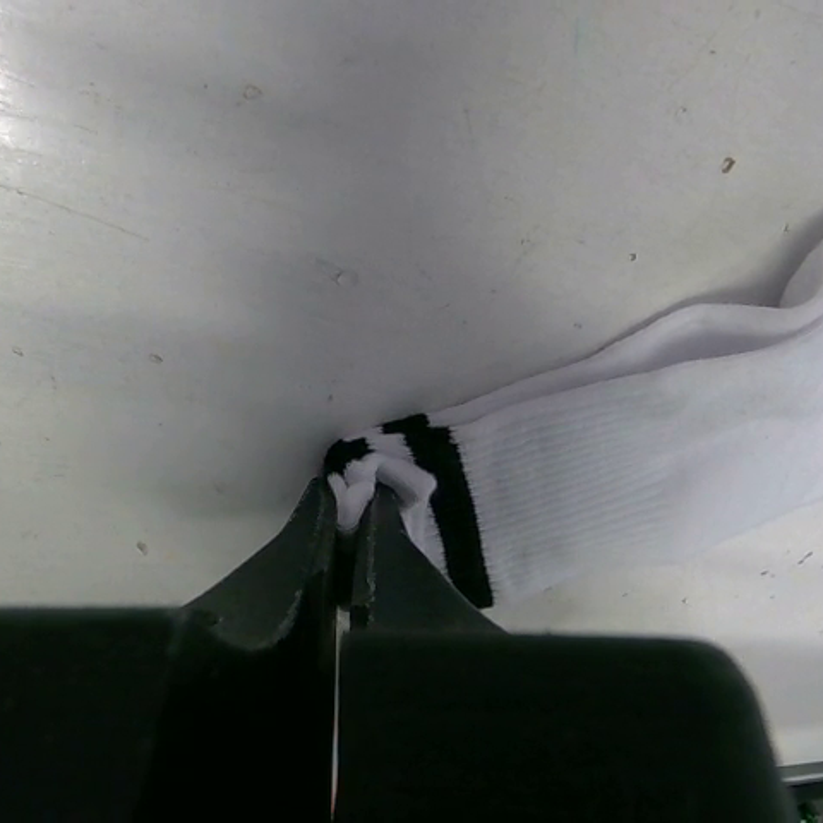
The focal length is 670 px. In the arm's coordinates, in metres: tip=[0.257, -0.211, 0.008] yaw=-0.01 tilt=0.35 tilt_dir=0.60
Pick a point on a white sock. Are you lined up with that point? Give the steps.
White sock: pixel (722, 419)
Going straight down, the gripper lands at: (351, 481)
Offset right in the image ≈ 0.091 m
Offset up in the image ≈ 0.005 m
Image right, in the arm's axes = (cos(yaw), sin(yaw)) = (cos(-0.01), sin(-0.01)) = (1.000, -0.010)
Image up, in the arm's axes = (-sin(yaw), cos(yaw)) = (0.010, 1.000)
Move = offset right · image right + offset up · image up = 0.091 · (1.000, -0.010) + 0.005 · (0.010, 1.000) = (0.091, 0.004) m
New position = tip + move = (0.257, -0.211) + (0.091, 0.004) = (0.348, -0.207) m
Length of the move = √(0.091² + 0.004²) = 0.091 m
Lined up (within 0.02 m)? 0.091 ≥ 0.02, so no
